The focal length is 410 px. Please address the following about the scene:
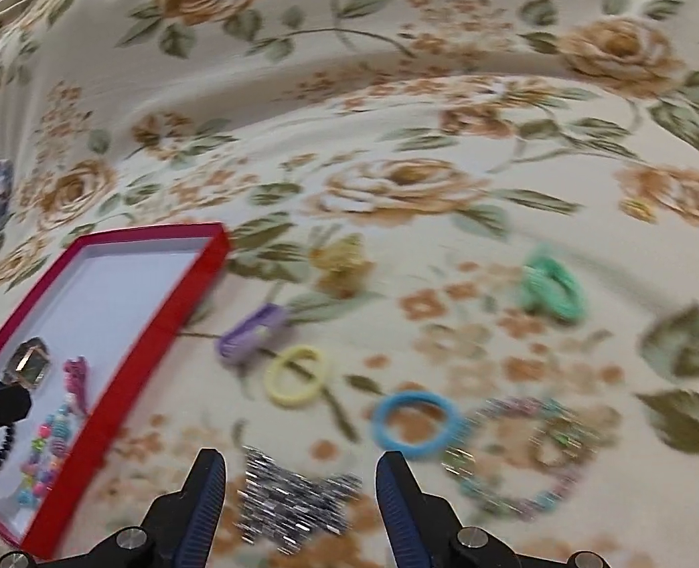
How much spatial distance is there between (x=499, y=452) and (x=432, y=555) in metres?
0.10

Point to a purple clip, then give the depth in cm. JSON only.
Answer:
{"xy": [251, 330], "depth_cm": 23.6}

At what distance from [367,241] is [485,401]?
15.1 cm

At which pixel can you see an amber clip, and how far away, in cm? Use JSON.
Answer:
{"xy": [341, 263], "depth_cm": 25.8}

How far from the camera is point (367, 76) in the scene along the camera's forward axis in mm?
497

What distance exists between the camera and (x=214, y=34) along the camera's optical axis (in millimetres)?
481

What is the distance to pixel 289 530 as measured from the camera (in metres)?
0.15

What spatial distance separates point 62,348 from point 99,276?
0.295 ft

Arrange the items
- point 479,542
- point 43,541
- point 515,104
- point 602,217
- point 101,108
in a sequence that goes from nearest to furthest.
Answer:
1. point 479,542
2. point 43,541
3. point 602,217
4. point 515,104
5. point 101,108

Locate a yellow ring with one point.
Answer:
(298,376)

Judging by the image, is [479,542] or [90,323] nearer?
[479,542]

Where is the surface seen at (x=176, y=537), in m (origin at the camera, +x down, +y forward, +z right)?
(0.051, 0.067, -0.035)

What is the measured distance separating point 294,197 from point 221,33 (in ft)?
1.05

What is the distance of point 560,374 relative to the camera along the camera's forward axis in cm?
18.1

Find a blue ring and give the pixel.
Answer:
[418, 420]

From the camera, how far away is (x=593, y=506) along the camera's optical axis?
0.13 metres

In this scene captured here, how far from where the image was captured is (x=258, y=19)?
47.2cm

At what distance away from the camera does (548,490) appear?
13.8cm

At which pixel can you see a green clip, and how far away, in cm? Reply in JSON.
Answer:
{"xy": [552, 286], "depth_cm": 21.7}

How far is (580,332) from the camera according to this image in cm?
19.7

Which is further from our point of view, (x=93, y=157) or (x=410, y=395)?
(x=93, y=157)

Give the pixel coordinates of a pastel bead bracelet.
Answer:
(522, 463)

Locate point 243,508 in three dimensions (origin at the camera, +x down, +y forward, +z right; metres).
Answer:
(0.098, 0.158, -0.045)
